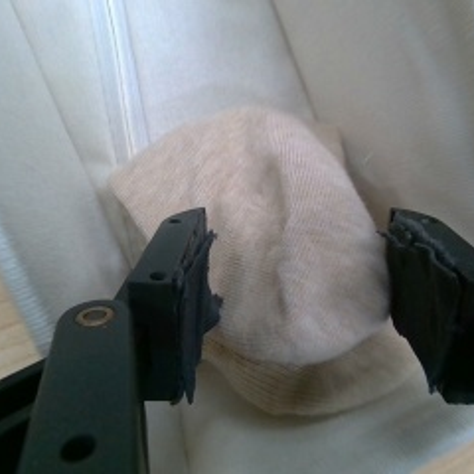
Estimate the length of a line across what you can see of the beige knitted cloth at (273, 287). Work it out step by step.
Actual size: about 9.6 cm
Edge pixels: (202, 123), (327, 411)
Apparent size = sqrt((327 - 202)^2 + (411 - 123)^2) = 314 px
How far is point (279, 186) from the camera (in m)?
0.11
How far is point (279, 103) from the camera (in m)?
0.18
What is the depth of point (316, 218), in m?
0.11
